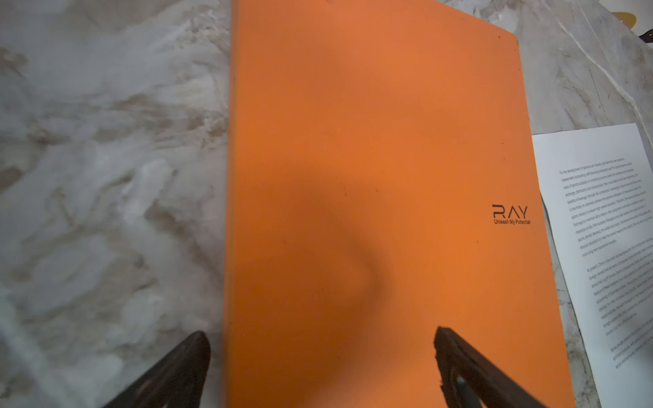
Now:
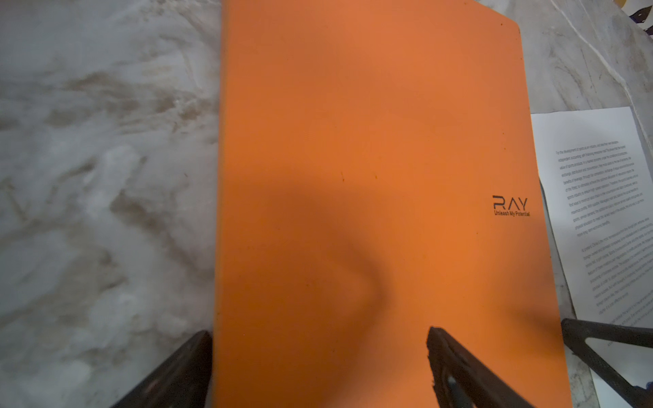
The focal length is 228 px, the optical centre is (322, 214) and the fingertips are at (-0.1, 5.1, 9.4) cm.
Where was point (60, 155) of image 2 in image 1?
[104, 167]
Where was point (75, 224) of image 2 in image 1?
[114, 230]
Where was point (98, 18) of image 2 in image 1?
[142, 48]
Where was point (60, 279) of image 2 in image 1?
[99, 279]
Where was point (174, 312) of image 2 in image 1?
[197, 313]
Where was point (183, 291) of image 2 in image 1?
[205, 294]
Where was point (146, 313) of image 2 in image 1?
[172, 313]
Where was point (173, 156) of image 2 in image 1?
[201, 170]
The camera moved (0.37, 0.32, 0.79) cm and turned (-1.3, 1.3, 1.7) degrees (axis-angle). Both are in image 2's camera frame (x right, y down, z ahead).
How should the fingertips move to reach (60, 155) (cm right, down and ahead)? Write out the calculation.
Match in image 1: (104, 167)
Lens distortion: small
With the camera's turn undone = (104, 167) rotated by (1.3, -1.3, -1.7) degrees = (91, 167)
Disparity in x = 91 − 60 = 31 px
Pixels from centre = 91 − 322 = -231 px
Depth = (focal length × move right − pixels from centre × move ahead) ÷ disparity = (228 × 0.37 − (-231) × 0.79) ÷ 31 = (84.36 − (-182.49)) ÷ 31 = 266.85 ÷ 31 = 8.6 cm
Right of the camera = (x − centre x) × depth ÷ focal length = (60 − 322) × 8.6 ÷ 228 = -9.9 cm
Down from the camera = (y − centre y) × depth ÷ focal length = (155 − 214) × 8.6 ÷ 228 = -2.2 cm
Offset = (right, down, depth) − fingertips = (-9.9, -2.2, 8.6) − (-0.1, 5.1, 9.4) = (-9.8, -7.3, -0.8) cm
Between the fingers? no
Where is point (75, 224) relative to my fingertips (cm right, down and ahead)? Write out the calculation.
Match in image 1: (114, 230)
Lens distortion: small
With the camera's turn undone = (114, 230) rotated by (1.3, -1.3, -1.7) degrees = (105, 231)
Disparity in x = 105 − 75 = 30 px
Pixels from centre = 105 − 322 = -217 px
Depth = (focal length × move right − pixels from centre × move ahead) ÷ disparity = (228 × 0.37 − (-217) × 0.79) ÷ 30 = (84.36 − (-171.43)) ÷ 30 = 255.79 ÷ 30 = 8.5 cm
Right of the camera = (x − centre x) × depth ÷ focal length = (75 − 322) × 8.5 ÷ 228 = -9.2 cm
Down from the camera = (y − centre y) × depth ÷ focal length = (224 − 214) × 8.5 ÷ 228 = 0.4 cm
Offset = (right, down, depth) − fingertips = (-9.2, 0.4, 8.5) − (-0.1, 5.1, 9.4) = (-9.1, -4.7, -0.9) cm
Between the fingers? no
